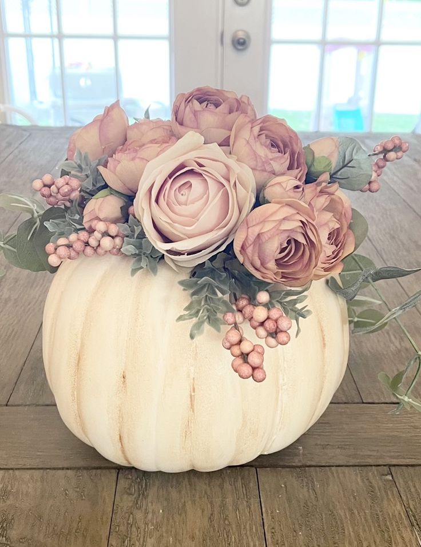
If I drew a straight line from the white pumpkin at x=178, y=374 to the pink berry cluster at x=263, y=329, how long would it be (cm)? Return JSON. Answer: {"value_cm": 8.8}
What is the direct line distance between the surface at x=352, y=170 and the large open rose bloom at x=193, y=200 (cm)? Return JSON. Answer: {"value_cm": 16.2}
Looking at this photo, what's the depth of the white pumpkin (cm)? Return JSON. Answer: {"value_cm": 72.0}
what depth is the large open rose bloom at x=193, y=200 at
(in cm) Return JSON. Answer: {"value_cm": 67.7}
How much distance separates the camera from the pink berry cluster at x=263, y=329 (cm)? Return JSON. Answer: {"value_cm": 67.3}
How much distance separates the camera from the surface at x=313, y=172 (cm)? Return JSON. Answer: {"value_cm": 74.5}
